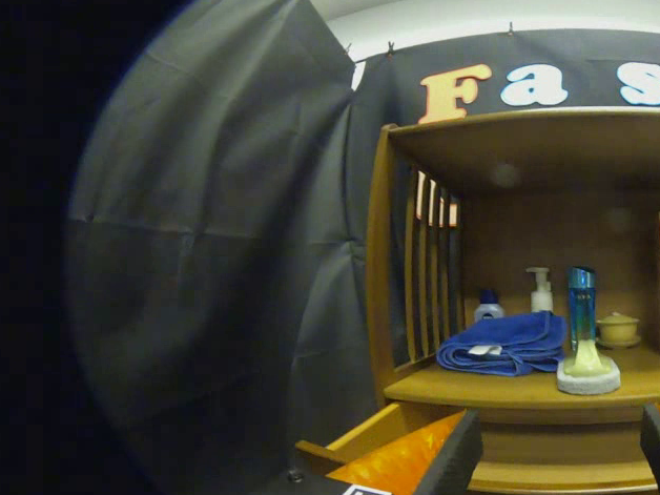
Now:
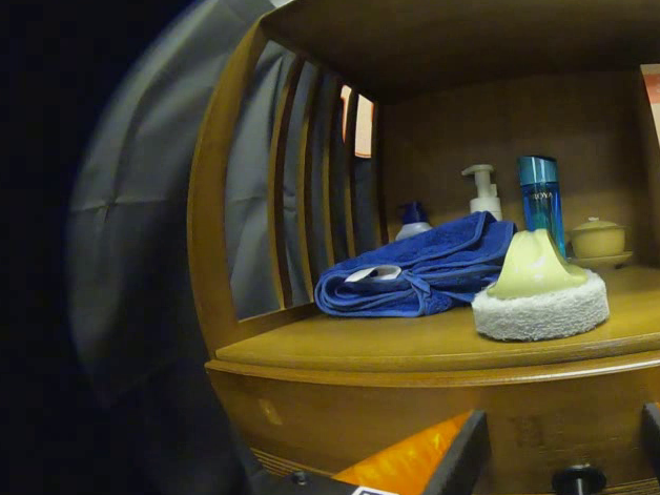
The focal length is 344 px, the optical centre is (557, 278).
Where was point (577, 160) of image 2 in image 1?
[609, 266]
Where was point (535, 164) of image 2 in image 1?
[580, 274]
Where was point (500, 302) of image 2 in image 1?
[573, 378]
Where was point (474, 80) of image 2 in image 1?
[538, 193]
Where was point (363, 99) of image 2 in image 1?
[452, 197]
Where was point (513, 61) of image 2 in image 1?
[569, 184]
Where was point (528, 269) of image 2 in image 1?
[585, 364]
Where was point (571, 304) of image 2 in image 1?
[604, 381]
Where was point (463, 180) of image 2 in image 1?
[526, 274]
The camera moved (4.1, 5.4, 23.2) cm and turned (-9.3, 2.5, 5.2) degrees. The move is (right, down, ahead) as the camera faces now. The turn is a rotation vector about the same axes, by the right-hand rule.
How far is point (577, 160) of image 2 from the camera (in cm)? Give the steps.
Same point in image 1: (609, 266)
Lens distortion: too large to triangulate
Depth ≈ 52.3 cm
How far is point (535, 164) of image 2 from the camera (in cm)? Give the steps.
Same point in image 1: (580, 274)
Lens distortion: too large to triangulate
Depth ≈ 45.1 cm
